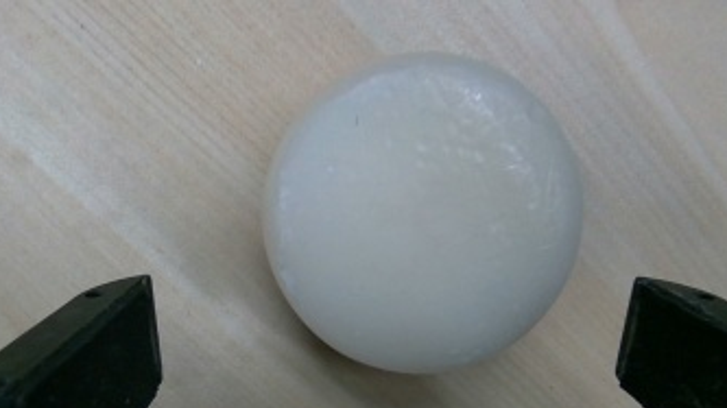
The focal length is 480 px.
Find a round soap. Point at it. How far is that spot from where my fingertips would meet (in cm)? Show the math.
Where the fingertips would meet: pixel (383, 289), depth ≈ 11.2 cm
Round soap: pixel (422, 201), depth ≈ 9.0 cm
Forward = object depth - fingertip depth = 9.0 - 11.2 = -2.2 cm
Right of the fingertips ≈ 0.6 cm
Down from the fingertips ≈ -1.8 cm
Straight-line distance = √(forward² + right² + down²) = √((-2.2)² + 0.6² + (-1.8)²) = 2.9 cm
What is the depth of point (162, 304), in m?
0.131
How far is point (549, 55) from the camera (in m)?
0.124
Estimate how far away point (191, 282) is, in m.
0.130
